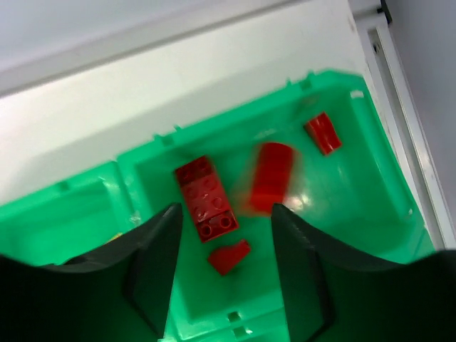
Question: If the image centre were the origin and the x-axis pointed left, would the green tray at (142, 154)'s x value be positive or negative?
[a] negative
[b] positive
Answer: b

Question: Sliding the camera sideways to get the green tray at (142, 154) out of the shot quickest, which way should it move, right or left?
[a] right
[b] left
Answer: a

